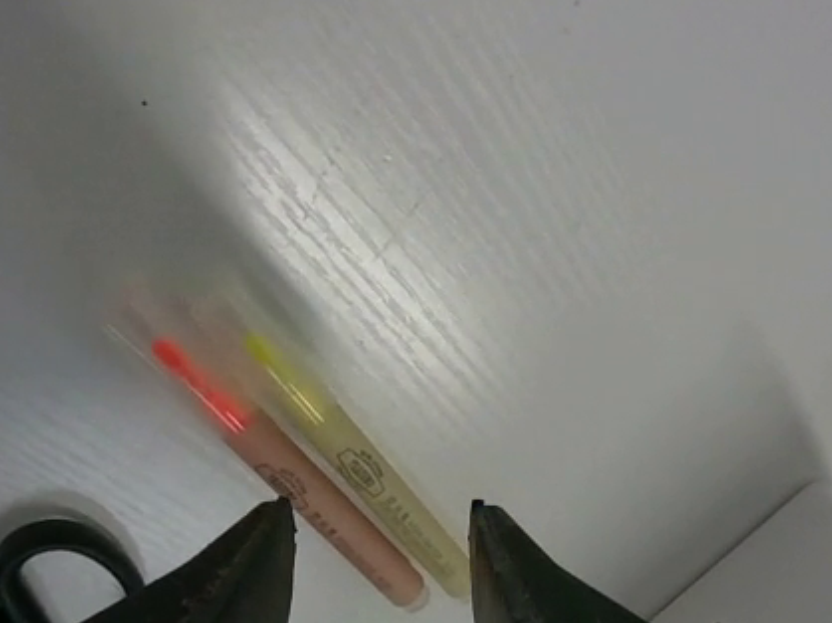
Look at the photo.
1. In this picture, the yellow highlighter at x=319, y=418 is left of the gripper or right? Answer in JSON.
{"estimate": "left"}
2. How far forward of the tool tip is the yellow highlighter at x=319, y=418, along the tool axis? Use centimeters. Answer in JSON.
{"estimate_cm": 3.6}
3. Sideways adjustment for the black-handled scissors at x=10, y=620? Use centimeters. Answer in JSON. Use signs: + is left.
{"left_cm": 8.6}
